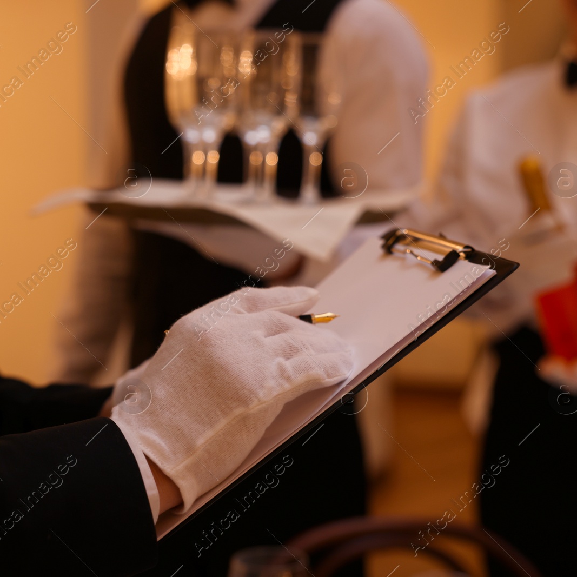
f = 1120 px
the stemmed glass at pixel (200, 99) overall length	19 centimeters.
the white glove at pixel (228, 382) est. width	10 centimeters.
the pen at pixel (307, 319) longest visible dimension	14 centimeters.
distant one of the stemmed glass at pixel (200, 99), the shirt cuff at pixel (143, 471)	The stemmed glass.
